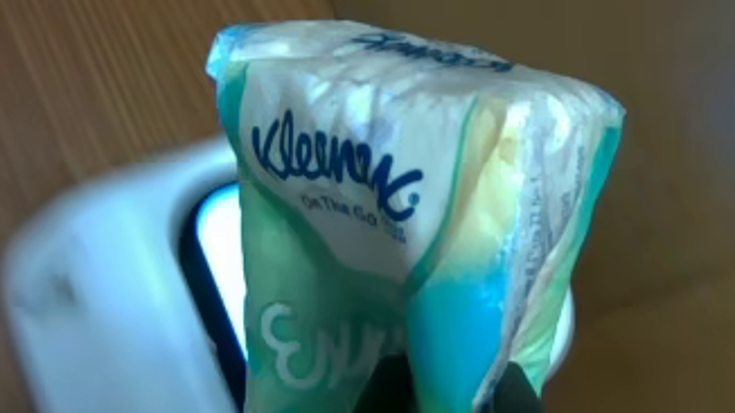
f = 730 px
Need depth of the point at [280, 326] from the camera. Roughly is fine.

I'd say 10 centimeters.

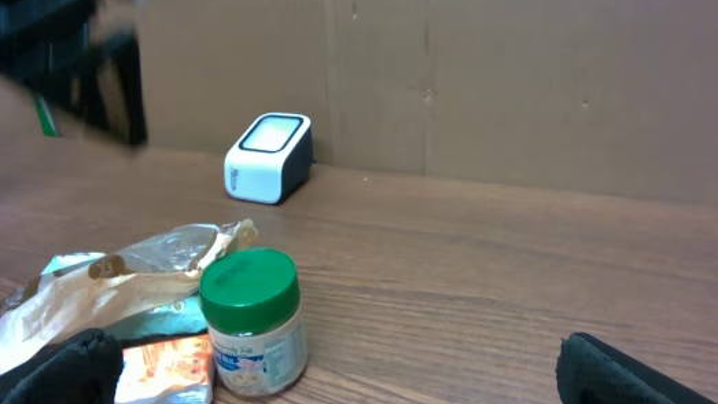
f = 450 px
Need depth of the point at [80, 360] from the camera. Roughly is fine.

I'd say 8 centimeters.

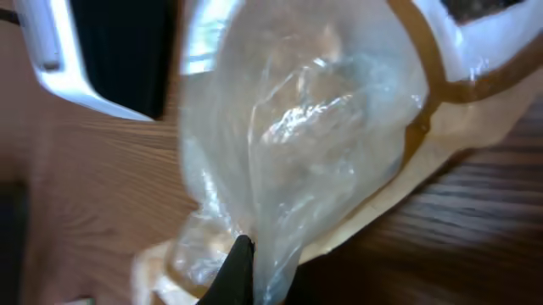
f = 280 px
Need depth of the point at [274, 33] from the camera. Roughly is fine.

I'd say 14 centimeters.

